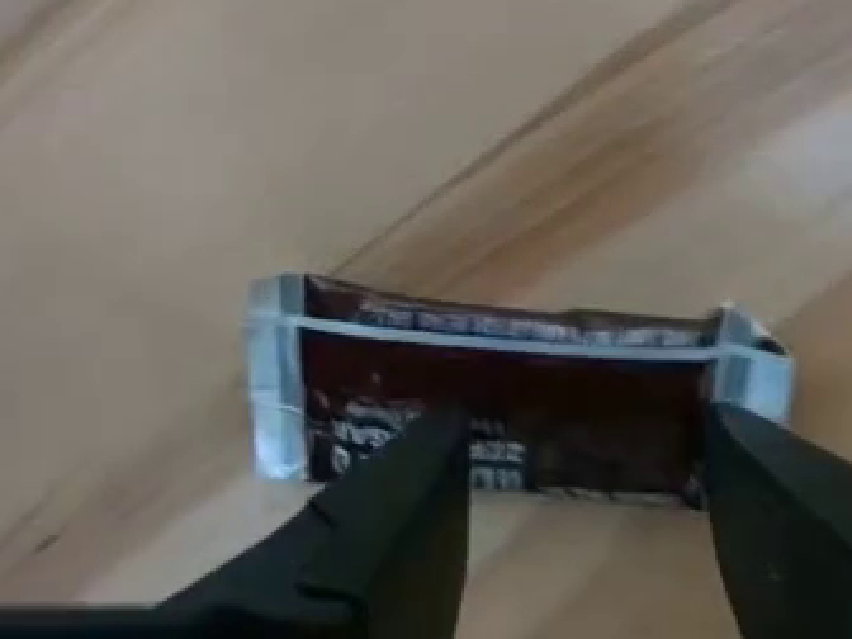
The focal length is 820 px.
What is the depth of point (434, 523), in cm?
7.8
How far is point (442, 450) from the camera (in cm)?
8.8
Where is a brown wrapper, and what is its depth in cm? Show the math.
Pixel: (584, 386)
Edge pixels: (251, 374), (787, 408)
Size in pixels = √((787 − 251)² + (408 − 374)²) = 537 px
True size ≈ 7.4 cm
Distance from the camera = focal length × true size ÷ size in pixels = 820 × 7.4 ÷ 537 = 11.3 cm
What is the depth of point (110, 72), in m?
0.12
